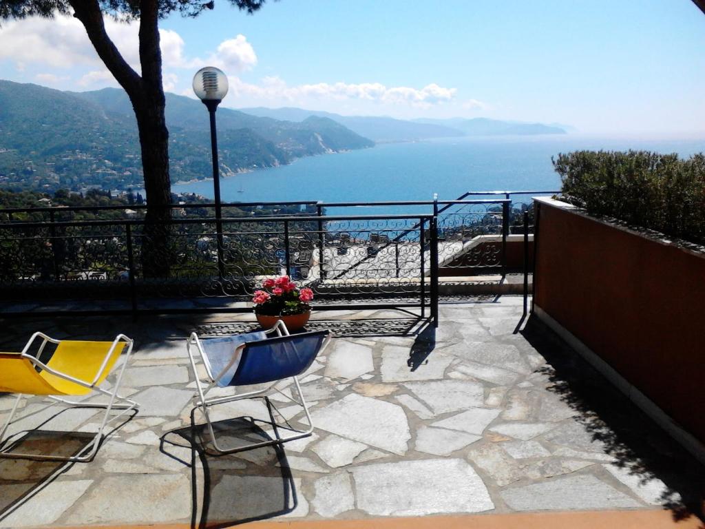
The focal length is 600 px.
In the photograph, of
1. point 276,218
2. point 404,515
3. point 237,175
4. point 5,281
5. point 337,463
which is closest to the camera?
point 404,515

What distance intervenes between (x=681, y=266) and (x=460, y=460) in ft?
5.12

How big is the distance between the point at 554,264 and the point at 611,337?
4.09 feet

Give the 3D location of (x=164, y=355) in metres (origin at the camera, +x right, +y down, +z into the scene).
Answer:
(-1.54, 0.75, 4.90)

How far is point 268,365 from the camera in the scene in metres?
3.24

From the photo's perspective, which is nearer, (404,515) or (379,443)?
(404,515)

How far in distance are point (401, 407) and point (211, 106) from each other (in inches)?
185

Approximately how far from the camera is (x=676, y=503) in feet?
8.68

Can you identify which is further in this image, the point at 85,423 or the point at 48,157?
the point at 48,157

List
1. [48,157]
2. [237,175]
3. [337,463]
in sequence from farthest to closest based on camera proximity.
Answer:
[237,175], [48,157], [337,463]

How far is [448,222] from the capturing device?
8.41m

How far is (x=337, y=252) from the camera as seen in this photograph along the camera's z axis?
22.6 feet

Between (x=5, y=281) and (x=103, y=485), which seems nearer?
(x=103, y=485)

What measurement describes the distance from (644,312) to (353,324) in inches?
108

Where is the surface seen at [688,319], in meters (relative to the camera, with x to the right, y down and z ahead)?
(1.75, 0.29, 3.11)

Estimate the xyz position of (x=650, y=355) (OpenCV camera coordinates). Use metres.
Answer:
(1.77, 0.54, 3.55)

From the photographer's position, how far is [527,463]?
3.05 m

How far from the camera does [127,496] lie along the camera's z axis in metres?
2.82

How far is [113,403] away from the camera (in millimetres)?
3896

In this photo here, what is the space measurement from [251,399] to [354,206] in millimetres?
3986

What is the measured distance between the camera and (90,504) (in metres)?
2.76

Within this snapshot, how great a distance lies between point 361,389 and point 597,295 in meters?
1.84

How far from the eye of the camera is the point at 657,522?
2512 millimetres
